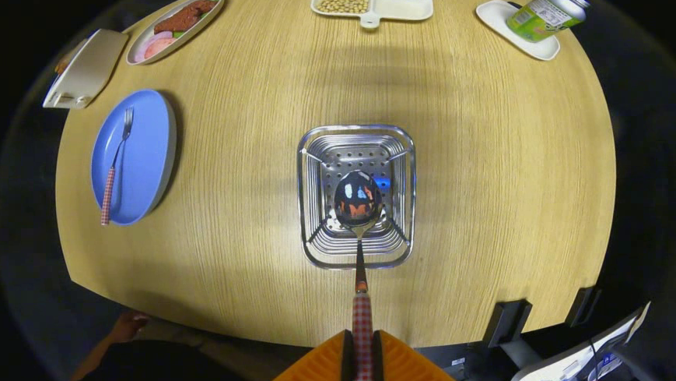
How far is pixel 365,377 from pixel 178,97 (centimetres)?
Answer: ~38.8 centimeters
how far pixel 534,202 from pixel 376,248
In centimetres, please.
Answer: ~20.1 centimeters
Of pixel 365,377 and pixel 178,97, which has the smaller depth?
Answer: pixel 365,377
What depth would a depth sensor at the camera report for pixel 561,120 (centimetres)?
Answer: ~22.7 centimeters
